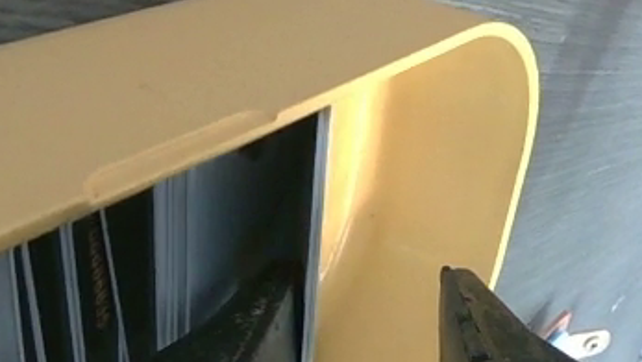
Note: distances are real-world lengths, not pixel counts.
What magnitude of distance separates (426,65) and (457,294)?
63mm

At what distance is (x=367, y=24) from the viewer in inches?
4.74

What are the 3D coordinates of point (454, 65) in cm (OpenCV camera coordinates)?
(2.7, -2.3, 15.8)

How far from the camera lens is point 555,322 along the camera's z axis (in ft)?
1.438

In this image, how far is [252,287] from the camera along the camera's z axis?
0.404 ft

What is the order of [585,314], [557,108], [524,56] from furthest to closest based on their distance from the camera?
[585,314] → [557,108] → [524,56]

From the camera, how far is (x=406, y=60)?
0.361 feet

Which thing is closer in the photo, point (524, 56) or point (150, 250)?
point (150, 250)

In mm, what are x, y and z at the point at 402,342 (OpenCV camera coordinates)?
(20, 38, 188)

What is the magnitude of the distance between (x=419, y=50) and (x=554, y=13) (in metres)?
0.171

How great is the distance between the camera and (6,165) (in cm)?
7.8

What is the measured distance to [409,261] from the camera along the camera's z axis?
0.620ft

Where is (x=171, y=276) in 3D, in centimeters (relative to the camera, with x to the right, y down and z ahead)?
(-2.3, 1.5, 12.5)

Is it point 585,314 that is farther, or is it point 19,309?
point 585,314

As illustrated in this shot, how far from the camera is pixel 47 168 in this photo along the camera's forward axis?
3.05 inches

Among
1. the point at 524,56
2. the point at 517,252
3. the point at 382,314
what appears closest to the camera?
the point at 524,56

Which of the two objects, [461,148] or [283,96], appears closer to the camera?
[283,96]

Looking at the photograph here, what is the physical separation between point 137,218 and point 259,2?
3.8cm

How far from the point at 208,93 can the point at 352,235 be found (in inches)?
4.18

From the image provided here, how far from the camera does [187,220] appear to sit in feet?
0.403

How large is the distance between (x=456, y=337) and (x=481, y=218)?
0.070m

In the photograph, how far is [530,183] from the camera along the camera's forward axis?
31.7 centimetres

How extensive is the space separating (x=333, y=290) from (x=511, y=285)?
0.179m
